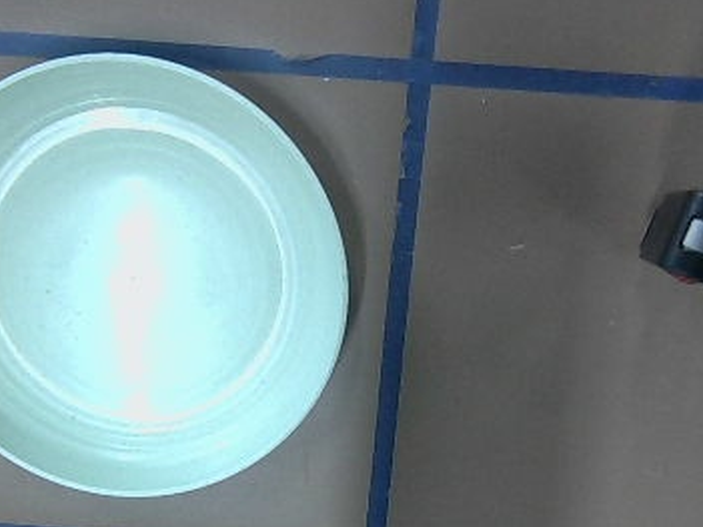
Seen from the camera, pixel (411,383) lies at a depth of 43.8 cm.
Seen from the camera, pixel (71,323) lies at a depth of 42.3 cm.
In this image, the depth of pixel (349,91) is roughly 41.0 cm.
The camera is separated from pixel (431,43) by 40.6 cm.
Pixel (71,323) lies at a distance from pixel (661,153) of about 27.3 cm.
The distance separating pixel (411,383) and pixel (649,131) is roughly 15.3 cm.
